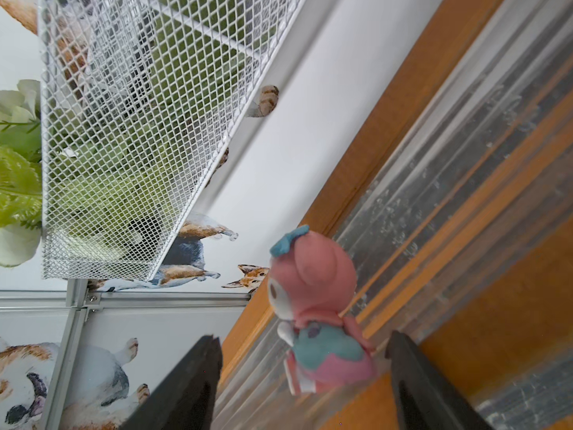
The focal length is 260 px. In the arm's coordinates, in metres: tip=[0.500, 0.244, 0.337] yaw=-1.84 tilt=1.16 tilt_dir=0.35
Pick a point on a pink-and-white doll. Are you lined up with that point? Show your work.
Pink-and-white doll: at (319, 313)
Going straight down, the gripper lands at: (307, 347)
Offset right in the image ≈ 0.008 m
Offset up in the image ≈ 0.012 m
Image right, in the arm's axes = (cos(yaw), sin(yaw)) = (cos(-1.84), sin(-1.84)) = (-0.266, -0.964)
Image up, in the arm's axes = (-sin(yaw), cos(yaw)) = (0.964, -0.266)
Move = offset right × image right + offset up × image up = 0.008 × (-0.266, -0.964) + 0.012 × (0.964, -0.266) = (0.009, -0.011) m
New position = tip + move = (0.500, 0.244) + (0.009, -0.011) = (0.509, 0.233) m
Length of the move = √(0.009² + (-0.011)²) = 0.014 m
Lined up (within 0.02 m)? 0.014 < 0.02, so yes
